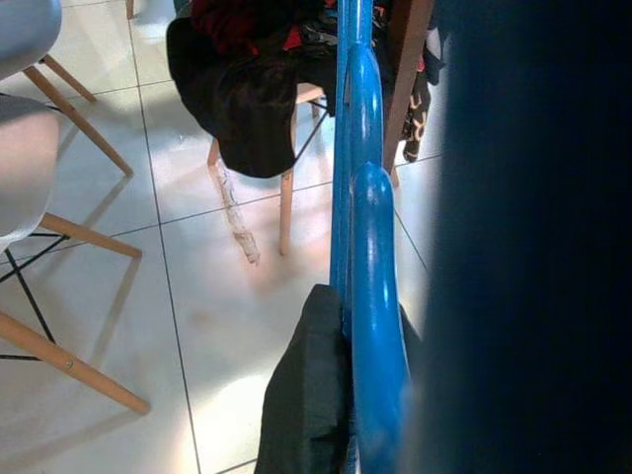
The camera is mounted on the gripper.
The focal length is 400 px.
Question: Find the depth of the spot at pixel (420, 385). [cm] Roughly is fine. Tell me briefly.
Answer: Looks like 6 cm.

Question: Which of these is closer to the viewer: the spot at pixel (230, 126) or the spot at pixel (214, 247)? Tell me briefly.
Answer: Looks like the spot at pixel (230, 126).

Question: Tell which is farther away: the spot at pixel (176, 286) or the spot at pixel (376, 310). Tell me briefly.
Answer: The spot at pixel (176, 286), it's more distant.

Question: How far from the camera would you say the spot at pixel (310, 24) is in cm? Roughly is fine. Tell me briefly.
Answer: It's about 64 cm away.

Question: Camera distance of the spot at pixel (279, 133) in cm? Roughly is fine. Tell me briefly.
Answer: Roughly 67 cm from the viewpoint.

